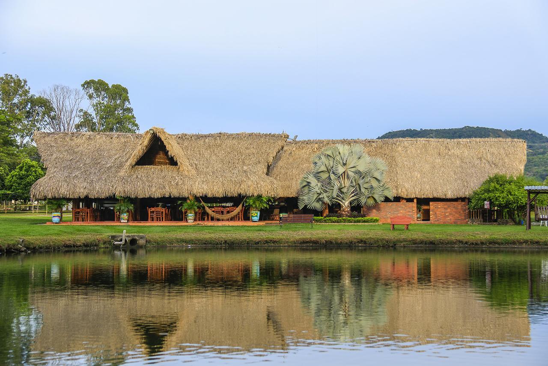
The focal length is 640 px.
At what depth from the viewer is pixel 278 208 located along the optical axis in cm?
3878

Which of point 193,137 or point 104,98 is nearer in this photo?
point 193,137

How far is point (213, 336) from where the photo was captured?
1228cm

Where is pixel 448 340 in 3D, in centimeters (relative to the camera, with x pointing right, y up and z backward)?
(325, -294, -1191)

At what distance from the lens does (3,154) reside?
4638 cm

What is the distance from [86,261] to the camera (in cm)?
2248

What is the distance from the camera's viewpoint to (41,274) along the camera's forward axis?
19.4m

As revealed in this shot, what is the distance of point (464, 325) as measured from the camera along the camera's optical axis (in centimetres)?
1300

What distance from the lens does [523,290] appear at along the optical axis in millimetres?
16625

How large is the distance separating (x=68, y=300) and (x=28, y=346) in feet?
13.8

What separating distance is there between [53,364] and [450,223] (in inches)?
1196

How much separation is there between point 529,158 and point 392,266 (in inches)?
2560

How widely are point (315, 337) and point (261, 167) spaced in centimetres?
2412

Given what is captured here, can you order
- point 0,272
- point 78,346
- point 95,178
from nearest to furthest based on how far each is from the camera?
point 78,346
point 0,272
point 95,178

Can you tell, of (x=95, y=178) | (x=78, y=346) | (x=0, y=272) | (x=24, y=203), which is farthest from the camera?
(x=24, y=203)

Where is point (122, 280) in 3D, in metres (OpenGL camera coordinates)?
(-4.33, -2.78, -18.22)

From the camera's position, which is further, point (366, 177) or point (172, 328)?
point (366, 177)

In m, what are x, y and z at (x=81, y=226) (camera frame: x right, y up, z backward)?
(-9.43, -2.15, -31.28)

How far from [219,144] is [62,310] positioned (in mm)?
24418

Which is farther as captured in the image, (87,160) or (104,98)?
(104,98)

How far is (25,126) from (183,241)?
47324mm

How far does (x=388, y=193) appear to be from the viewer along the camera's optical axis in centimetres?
3591

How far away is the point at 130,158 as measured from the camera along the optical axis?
34.6 metres
